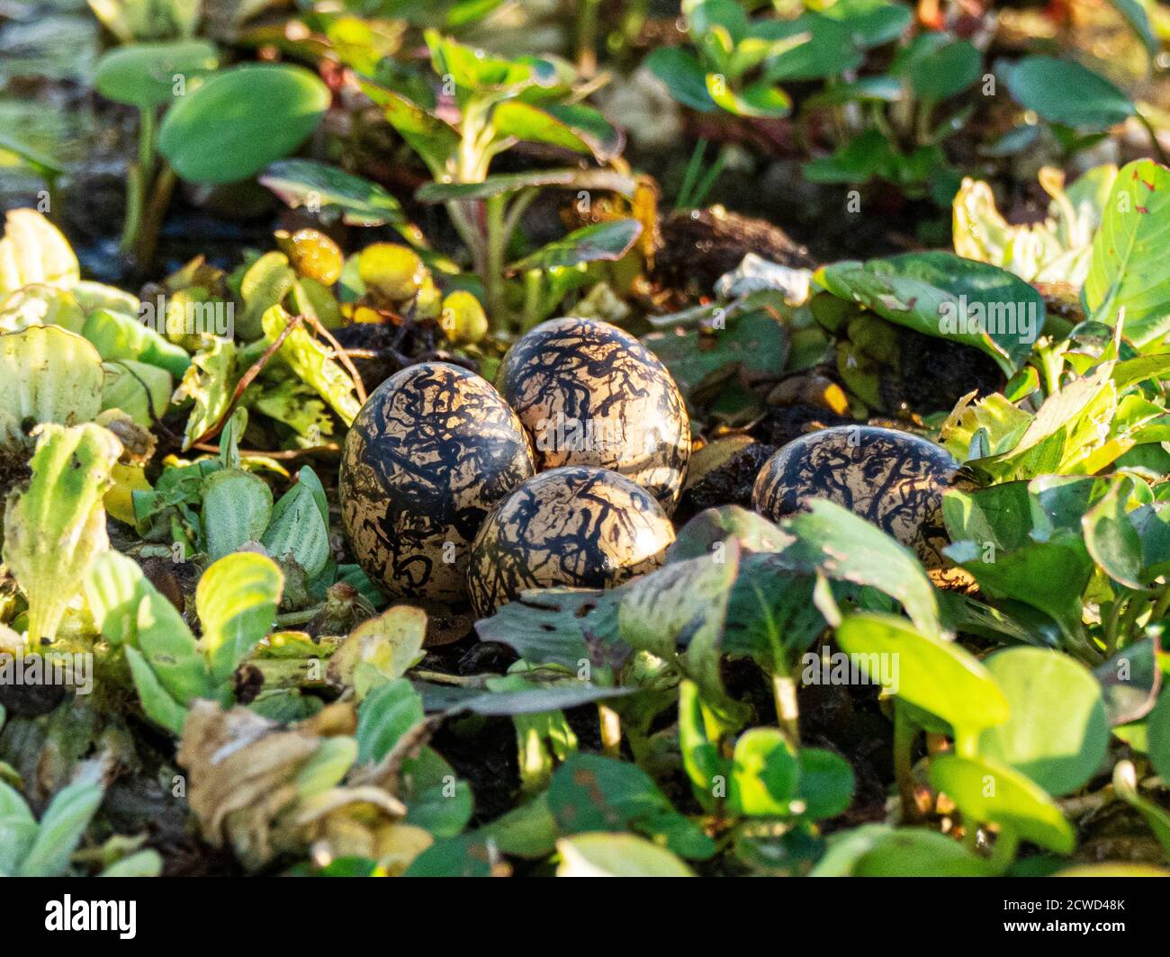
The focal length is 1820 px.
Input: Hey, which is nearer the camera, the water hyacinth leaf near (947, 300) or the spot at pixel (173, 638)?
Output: spot at pixel (173, 638)
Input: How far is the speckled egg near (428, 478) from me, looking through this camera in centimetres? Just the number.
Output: 21.4
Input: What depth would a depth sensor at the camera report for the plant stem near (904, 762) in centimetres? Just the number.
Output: 18.8
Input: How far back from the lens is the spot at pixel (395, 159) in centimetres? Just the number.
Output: 33.2
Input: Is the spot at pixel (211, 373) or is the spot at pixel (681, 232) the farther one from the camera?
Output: spot at pixel (681, 232)
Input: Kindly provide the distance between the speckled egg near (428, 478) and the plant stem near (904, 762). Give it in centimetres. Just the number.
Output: 6.5
